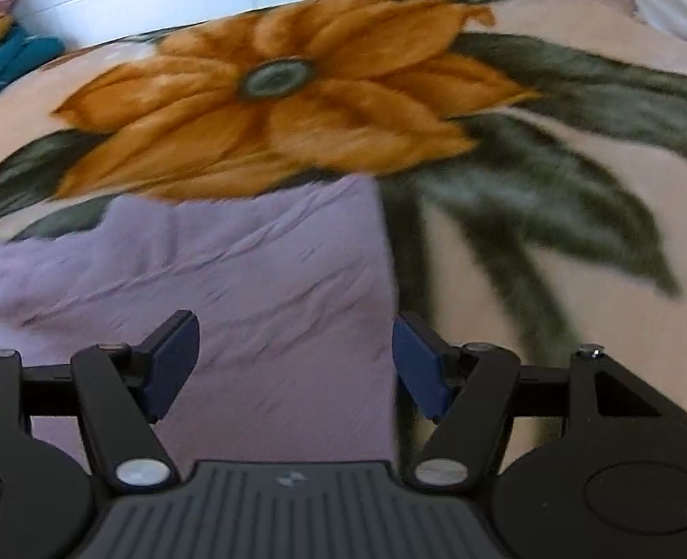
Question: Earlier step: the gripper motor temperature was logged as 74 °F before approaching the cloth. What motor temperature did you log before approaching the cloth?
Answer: 74 °F

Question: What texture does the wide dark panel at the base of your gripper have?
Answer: Parallel raised ridges

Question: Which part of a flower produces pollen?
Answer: The anther, part of the stamen

Question: Estimate depth: the surface at column 228, row 204. (in cm)
Answer: Maybe 28 cm.

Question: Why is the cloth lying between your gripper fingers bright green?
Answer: It isn't green; it's light purple.

Question: is the surface at column 342, row 129 closer than 60 cm to the camera
Return a boolean.
Answer: true

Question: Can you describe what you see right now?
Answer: My two-fingered black gripper is over a light purple cloth lying on a soft beige blanket with a large orange flower and dark green leaves.

